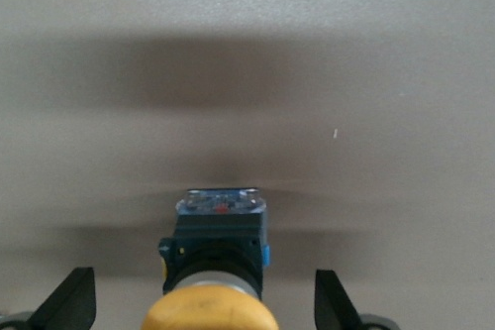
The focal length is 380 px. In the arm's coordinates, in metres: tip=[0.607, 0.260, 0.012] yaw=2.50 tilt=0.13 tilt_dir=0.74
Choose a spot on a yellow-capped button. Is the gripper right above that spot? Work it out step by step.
Yellow-capped button: at (210, 329)
Going straight down, the gripper lands at: (211, 264)
Offset right in the picture ≈ 0.006 m
Offset up in the picture ≈ 0.028 m, after correcting for the viewing angle (in raw pixels, the point is below the landing spot)
Picture right, in the arm's axes = (cos(yaw), sin(yaw)) = (cos(2.50), sin(2.50)) = (-0.801, 0.598)
Picture up, in the arm's axes = (-sin(yaw), cos(yaw)) = (-0.598, -0.801)
Move = offset right × picture right + offset up × picture up = 0.006 × (-0.801, 0.598) + 0.028 × (-0.598, -0.801) = (-0.022, -0.019) m
New position = tip + move = (0.607, 0.260) + (-0.022, -0.019) = (0.585, 0.241) m
Length of the move = √((-0.022)² + (-0.019)²) = 0.029 m
Lined up (within 0.02 m)? 0.029 ≥ 0.02, so no
